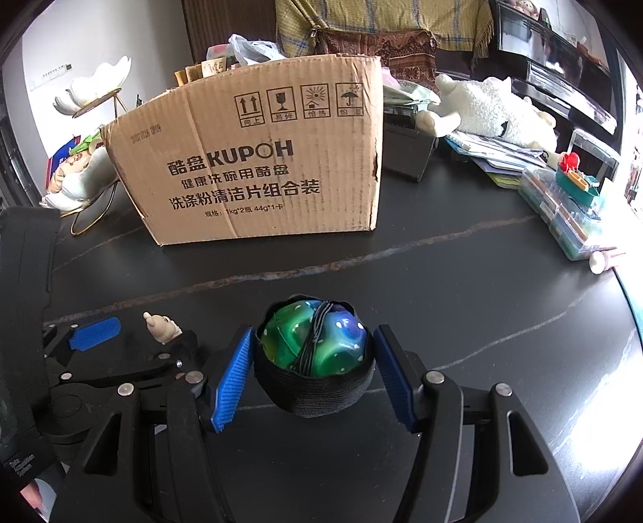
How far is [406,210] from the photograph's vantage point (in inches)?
9.43

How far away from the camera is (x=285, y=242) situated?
0.225 m

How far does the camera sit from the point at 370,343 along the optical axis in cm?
11.1

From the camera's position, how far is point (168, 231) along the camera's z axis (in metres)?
0.221

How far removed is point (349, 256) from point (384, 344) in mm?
115

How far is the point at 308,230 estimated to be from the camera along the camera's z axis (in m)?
0.221

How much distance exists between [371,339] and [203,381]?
0.078 metres

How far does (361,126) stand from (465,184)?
0.674 ft

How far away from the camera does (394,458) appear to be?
0.338 ft

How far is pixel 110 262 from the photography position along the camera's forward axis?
9.44 inches

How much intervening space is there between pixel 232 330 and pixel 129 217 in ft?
0.964

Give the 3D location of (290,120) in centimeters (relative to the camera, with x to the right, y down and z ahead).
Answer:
(-1.6, -9.2, 14.1)

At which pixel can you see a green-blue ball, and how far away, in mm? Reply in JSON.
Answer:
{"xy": [322, 344], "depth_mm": 101}

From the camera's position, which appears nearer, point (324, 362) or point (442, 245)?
point (324, 362)

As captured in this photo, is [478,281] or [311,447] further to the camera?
[478,281]

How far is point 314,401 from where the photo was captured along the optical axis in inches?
3.82

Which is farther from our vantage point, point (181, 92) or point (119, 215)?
point (119, 215)

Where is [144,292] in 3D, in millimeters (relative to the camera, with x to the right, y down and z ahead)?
(-170, 30, 202)
